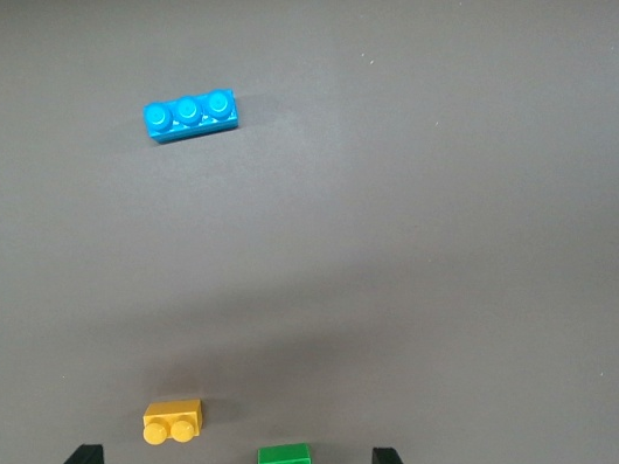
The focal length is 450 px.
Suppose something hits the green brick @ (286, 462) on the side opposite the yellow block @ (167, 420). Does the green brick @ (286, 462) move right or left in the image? left
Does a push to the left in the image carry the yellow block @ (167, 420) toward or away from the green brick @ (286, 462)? away from
